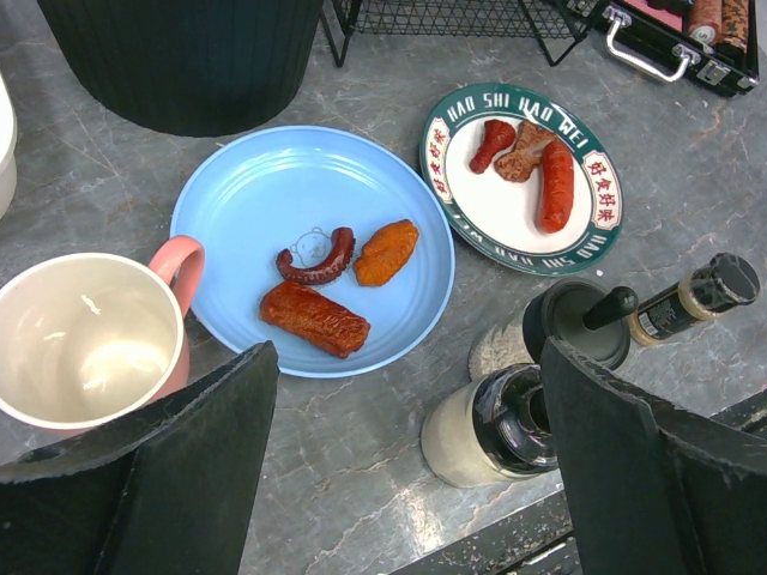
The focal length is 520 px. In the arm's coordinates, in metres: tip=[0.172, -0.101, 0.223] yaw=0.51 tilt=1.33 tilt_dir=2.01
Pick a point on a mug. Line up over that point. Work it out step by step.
Mug: pixel (78, 344)
Going straight down, the gripper lands at: (317, 454)
Error right in the picture ≈ -0.141 m
Error up in the picture ≈ 0.047 m
Picture right, in the arm's axes = (cos(yaw), sin(yaw)) = (cos(0.51), sin(0.51)) = (0.873, 0.488)
Picture up, in the arm's axes = (-sin(yaw), cos(yaw)) = (-0.488, 0.873)
Move = error right * picture right + error up * picture up = -0.141 * (0.873, 0.488) + 0.047 * (-0.488, 0.873) = (-0.146, -0.028) m
Target = tip + move = (0.172, -0.101) + (-0.146, -0.028) = (0.026, -0.129) m
Distance to move = sqrt((-0.146)^2 + (-0.028)^2) = 0.149 m
Lined up already (within 0.02 m)? 0.149 >= 0.02, so no
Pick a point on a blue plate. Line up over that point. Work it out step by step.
Blue plate: pixel (301, 180)
Going straight down, the gripper lands at: (317, 454)
Error right in the picture ≈ -0.031 m
Error up in the picture ≈ 0.202 m
Picture right, in the arm's axes = (cos(yaw), sin(yaw)) = (cos(0.51), sin(0.51)) = (0.873, 0.488)
Picture up, in the arm's axes = (-sin(yaw), cos(yaw)) = (-0.488, 0.873)
Move = error right * picture right + error up * picture up = -0.031 * (0.873, 0.488) + 0.202 * (-0.488, 0.873) = (-0.126, 0.161) m
Target = tip + move = (0.172, -0.101) + (-0.126, 0.161) = (0.046, 0.060) m
Distance to move = sqrt((-0.126)^2 + 0.161^2) = 0.204 m
Lined up already (within 0.02 m)? 0.204 >= 0.02, so no
